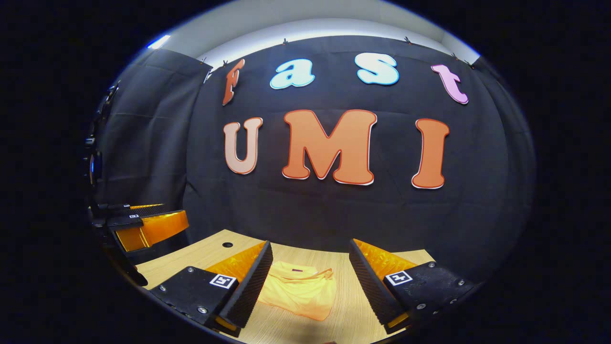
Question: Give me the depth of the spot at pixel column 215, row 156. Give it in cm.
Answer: It's about 70.7 cm away.

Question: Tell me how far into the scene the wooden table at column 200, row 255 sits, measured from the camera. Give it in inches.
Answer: It's roughly 17.3 in from the lens.

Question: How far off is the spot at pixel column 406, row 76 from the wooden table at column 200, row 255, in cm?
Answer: Just about 122.4 cm.

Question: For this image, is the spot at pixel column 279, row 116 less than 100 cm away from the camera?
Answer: yes

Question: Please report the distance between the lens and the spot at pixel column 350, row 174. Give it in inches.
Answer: Somewhere near 21.4 in.

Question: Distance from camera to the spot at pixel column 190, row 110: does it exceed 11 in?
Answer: yes

